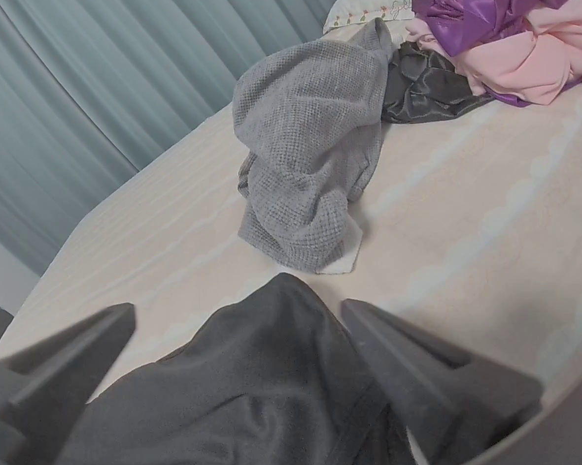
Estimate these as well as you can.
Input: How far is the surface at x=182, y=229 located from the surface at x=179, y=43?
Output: ~114.5 cm.
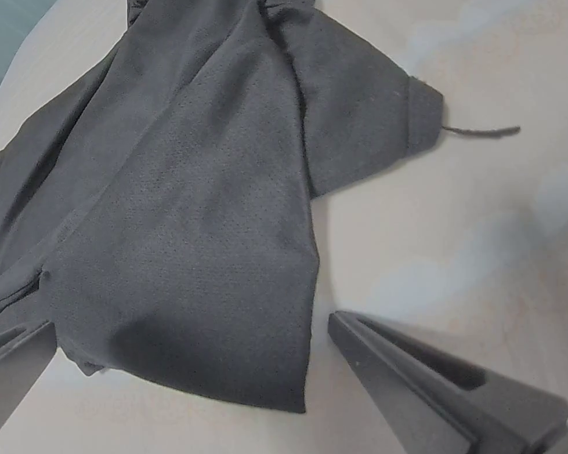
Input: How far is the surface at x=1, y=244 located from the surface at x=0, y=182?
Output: ~11.2 cm.
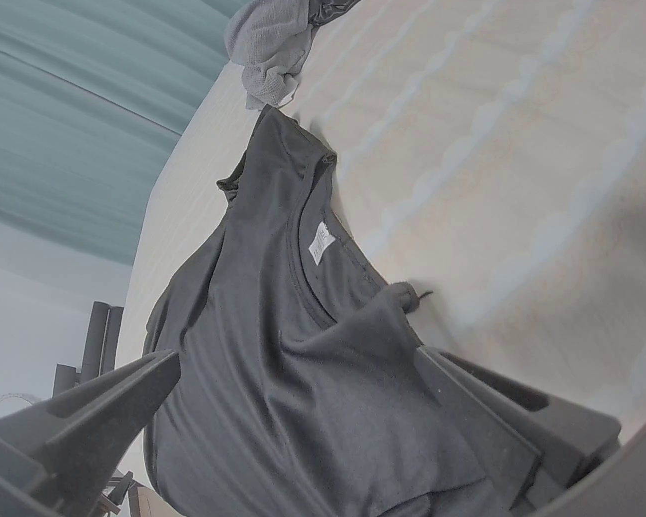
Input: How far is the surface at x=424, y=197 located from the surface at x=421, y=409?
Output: ~12.5 cm.
